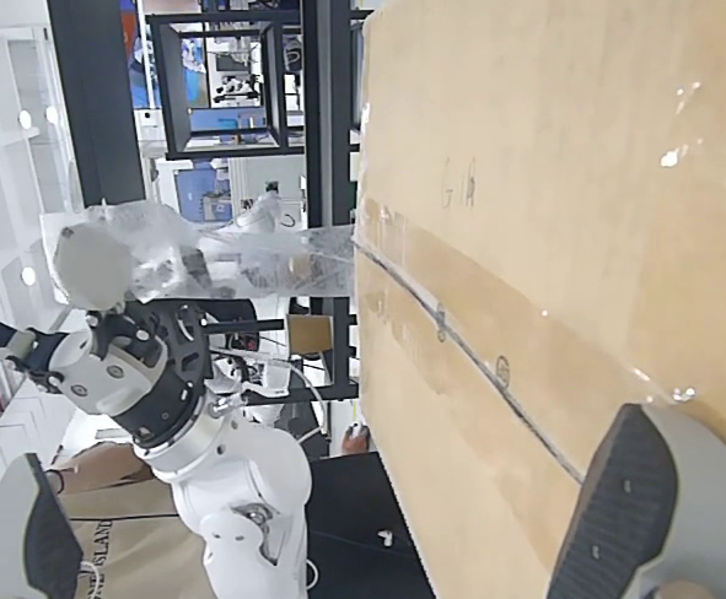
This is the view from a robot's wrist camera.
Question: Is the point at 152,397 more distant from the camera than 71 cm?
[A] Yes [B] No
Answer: B

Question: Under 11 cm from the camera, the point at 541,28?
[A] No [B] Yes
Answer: A

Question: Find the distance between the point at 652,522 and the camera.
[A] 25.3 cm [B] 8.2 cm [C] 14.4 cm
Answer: B

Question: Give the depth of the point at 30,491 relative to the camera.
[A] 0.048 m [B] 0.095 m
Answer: B

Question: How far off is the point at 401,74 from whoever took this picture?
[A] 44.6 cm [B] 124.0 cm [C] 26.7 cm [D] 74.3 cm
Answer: C

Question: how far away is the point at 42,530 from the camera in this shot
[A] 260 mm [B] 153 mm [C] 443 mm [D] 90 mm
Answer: D

